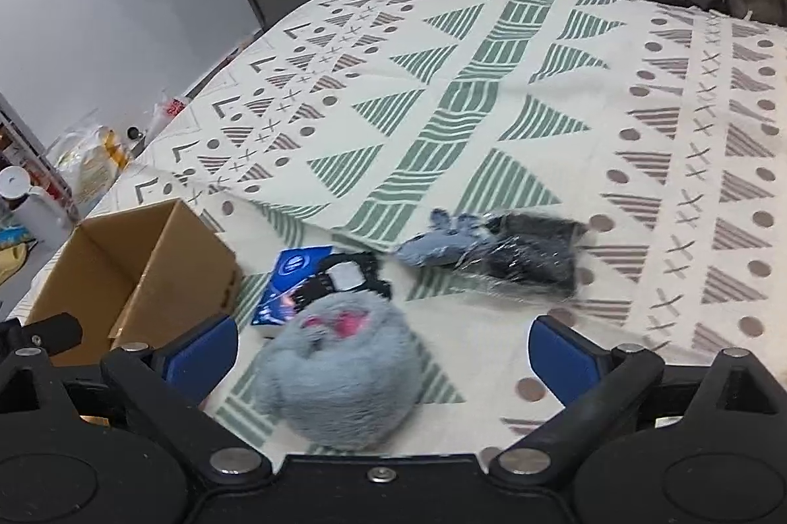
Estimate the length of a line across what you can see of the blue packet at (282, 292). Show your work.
Physical size ≈ 6.9 cm
Opposite edges: (263, 325), (309, 247)
Size in pixels = √((309 - 263)² + (325 - 247)²) = 91 px
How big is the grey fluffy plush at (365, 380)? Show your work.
Physical size ≈ 8.8 cm
Opposite edges: (282, 329), (411, 409)
Size in pixels = √((411 - 282)² + (409 - 329)²) = 152 px
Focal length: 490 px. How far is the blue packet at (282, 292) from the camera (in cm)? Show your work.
Distance = focal length · physical size / size in pixels = 490 · 6.9 / 91 = 37.2 cm
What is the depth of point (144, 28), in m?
1.40
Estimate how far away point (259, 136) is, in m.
0.56
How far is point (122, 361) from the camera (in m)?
0.08
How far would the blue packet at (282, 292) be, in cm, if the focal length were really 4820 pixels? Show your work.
Distance = focal length · physical size / size in pixels = 4820 · 6.9 / 91 = 365.5 cm
